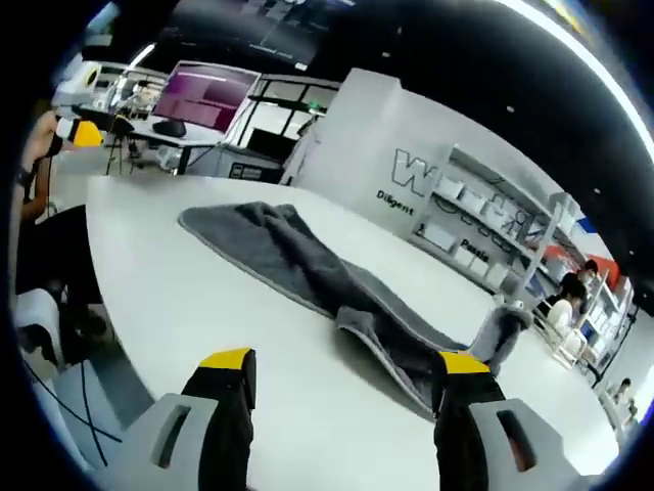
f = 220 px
- Euclidean distance the spot at column 222, row 230 to the rumpled grey cloth towel at pixel column 307, row 266: 156 millimetres.
- the spot at column 179, row 126 depth from viewpoint: 297 millimetres.
- depth of the rumpled grey cloth towel at pixel column 307, row 266: 308 millimetres.
